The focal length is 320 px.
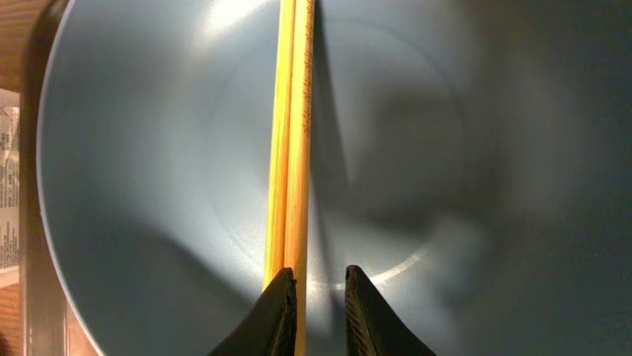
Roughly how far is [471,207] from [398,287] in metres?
0.043

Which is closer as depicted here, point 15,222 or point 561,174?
point 561,174

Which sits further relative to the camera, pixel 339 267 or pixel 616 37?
pixel 339 267

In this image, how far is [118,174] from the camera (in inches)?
5.49

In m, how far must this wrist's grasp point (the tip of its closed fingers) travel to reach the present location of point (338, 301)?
0.048

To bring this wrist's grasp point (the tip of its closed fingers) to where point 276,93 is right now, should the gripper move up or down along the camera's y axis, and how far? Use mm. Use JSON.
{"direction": "up", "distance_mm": 66}

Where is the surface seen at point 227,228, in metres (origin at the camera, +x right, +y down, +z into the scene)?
(-0.040, 0.025, 0.151)

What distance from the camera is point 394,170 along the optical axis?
132 millimetres

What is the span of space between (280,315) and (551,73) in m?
0.111

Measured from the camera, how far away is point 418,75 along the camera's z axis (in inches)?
5.11

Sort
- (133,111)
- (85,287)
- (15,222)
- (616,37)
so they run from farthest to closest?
(15,222)
(133,111)
(85,287)
(616,37)

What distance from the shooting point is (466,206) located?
123 mm

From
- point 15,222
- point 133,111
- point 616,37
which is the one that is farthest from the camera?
point 15,222

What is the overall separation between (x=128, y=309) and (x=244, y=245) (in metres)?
0.051

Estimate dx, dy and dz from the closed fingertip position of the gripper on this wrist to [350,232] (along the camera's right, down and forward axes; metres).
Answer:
(0.016, -0.011, 0.042)

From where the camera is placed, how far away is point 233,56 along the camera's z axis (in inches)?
5.80

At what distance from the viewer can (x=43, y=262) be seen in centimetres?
18.0

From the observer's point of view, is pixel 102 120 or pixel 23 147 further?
pixel 23 147

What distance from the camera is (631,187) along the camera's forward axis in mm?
86

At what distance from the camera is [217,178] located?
0.500 feet

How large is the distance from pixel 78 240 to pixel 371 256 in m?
0.116

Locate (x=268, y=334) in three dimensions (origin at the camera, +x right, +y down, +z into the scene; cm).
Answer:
(-0.8, 2.9, 5.8)

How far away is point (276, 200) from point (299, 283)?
0.095 feet

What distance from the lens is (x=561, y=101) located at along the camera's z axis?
0.103 metres

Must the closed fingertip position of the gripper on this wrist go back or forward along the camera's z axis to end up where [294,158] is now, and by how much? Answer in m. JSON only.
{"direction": "forward", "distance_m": 0.018}

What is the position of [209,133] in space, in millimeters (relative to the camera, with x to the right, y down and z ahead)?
(-49, -21, 152)

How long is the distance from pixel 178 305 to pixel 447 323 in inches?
4.28
